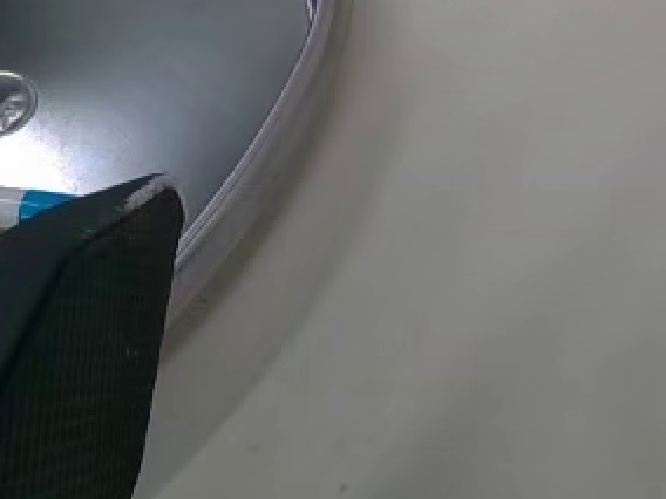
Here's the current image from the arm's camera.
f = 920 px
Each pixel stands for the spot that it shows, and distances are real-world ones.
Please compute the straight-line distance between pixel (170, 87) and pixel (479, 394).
3.4 in
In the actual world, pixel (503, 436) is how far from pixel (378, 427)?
0.8 in
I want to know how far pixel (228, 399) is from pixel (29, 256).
3.4 in
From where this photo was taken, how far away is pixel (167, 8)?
7.6 in
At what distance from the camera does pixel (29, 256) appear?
3.0 in
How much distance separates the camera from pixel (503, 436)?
6.0 in
